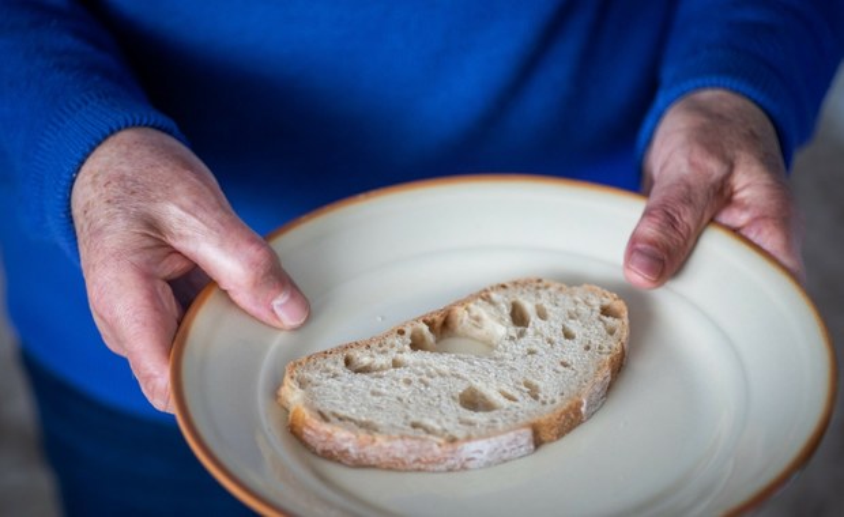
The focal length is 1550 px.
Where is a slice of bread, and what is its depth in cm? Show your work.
Position in the image: (463, 380)
Endpoints: (291, 426), (626, 336)
Size in pixels = √((626 − 291)² + (426 − 336)²) = 347 px
Actual size ≈ 13.5 cm
Distance = focal length × actual size / size in pixels = 1550 × 13.5 / 347 = 60.3 cm
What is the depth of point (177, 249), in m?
0.614
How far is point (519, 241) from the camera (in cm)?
67.5
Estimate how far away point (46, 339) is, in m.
0.782
